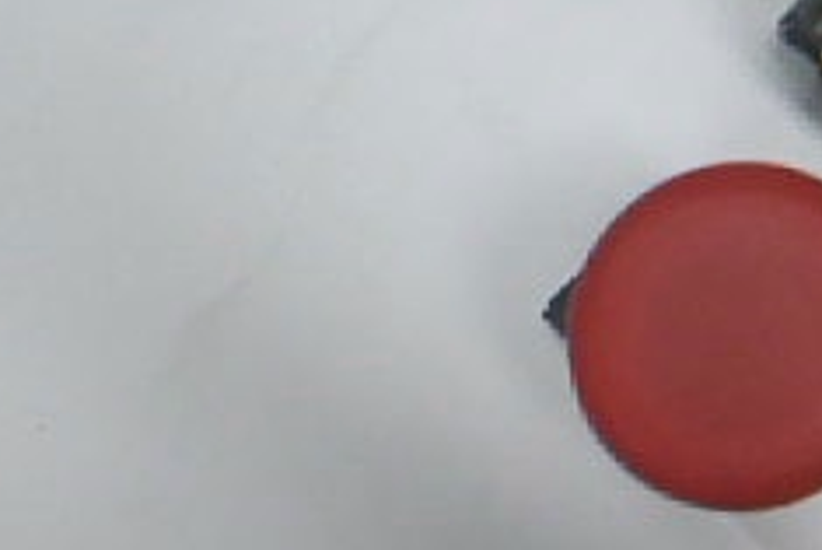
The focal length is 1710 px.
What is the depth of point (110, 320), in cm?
26.5
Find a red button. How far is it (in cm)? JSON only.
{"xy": [739, 317], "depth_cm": 18.8}
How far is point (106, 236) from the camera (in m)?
0.265
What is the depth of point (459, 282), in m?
0.264
